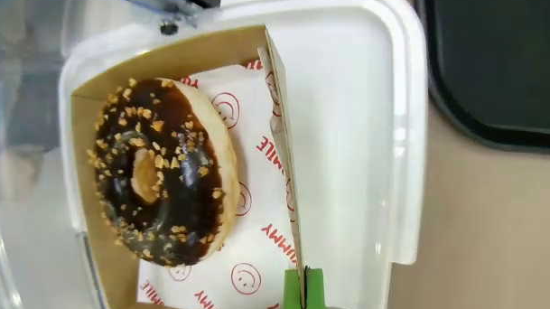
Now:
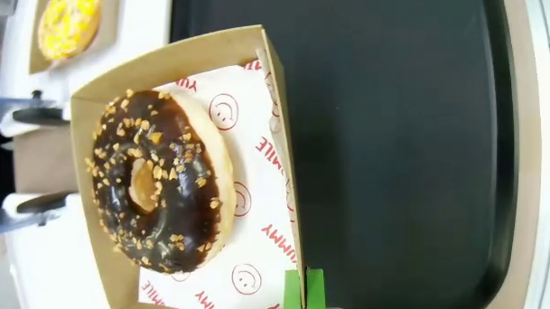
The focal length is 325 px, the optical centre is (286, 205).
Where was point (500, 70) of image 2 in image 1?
out of view
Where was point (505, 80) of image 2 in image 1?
out of view
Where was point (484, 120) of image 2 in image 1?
out of view
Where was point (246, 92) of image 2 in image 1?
moved
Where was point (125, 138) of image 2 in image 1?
moved
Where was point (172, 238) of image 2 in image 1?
moved
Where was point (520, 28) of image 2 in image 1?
out of view
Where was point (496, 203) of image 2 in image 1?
out of view
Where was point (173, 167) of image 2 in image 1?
moved
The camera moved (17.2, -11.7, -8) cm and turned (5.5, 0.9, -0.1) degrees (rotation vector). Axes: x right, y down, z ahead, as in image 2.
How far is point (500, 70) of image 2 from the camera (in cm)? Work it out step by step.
In image 1: out of view, so can't triangulate
Estimated depth ≈ 19.4 cm
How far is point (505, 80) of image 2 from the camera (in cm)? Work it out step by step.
In image 1: out of view, so can't triangulate
Estimated depth ≈ 19.4 cm
